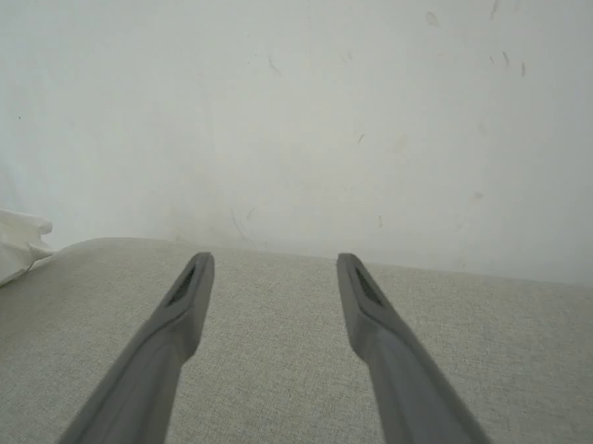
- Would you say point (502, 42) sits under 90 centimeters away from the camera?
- Yes.
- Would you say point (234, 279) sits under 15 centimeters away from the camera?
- No.
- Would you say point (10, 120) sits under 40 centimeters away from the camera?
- No.
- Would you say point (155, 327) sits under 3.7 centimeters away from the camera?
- No.
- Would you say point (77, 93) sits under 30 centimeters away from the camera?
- No.
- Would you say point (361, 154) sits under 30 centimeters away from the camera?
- No.
